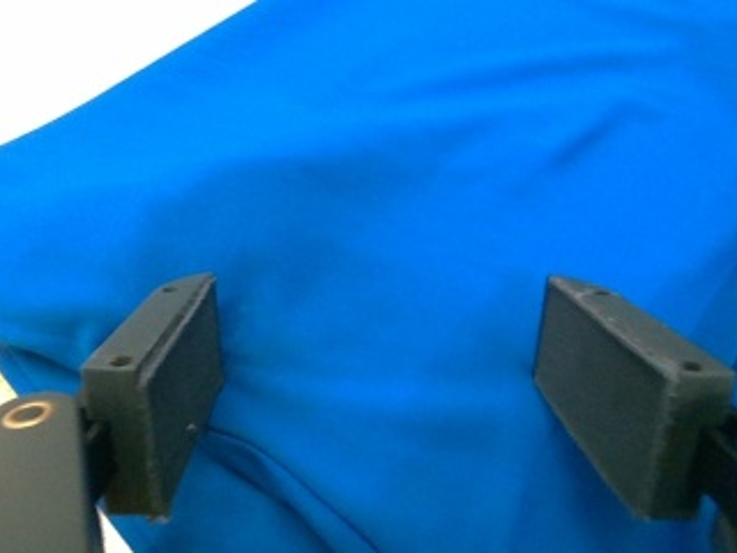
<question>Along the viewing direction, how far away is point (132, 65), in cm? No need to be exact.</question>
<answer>Approximately 15 cm.</answer>
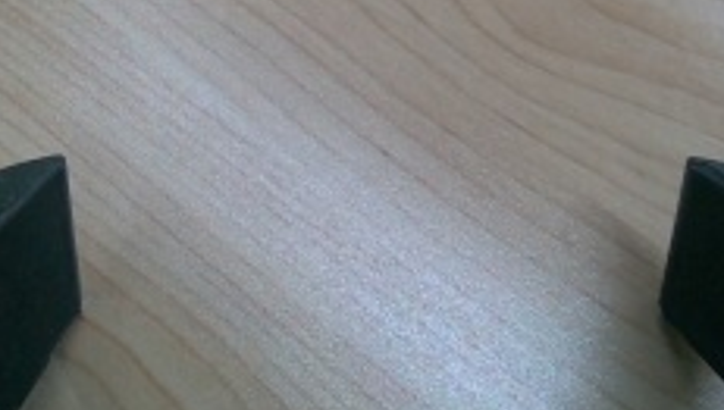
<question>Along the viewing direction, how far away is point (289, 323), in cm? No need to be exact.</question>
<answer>Approximately 10 cm.</answer>
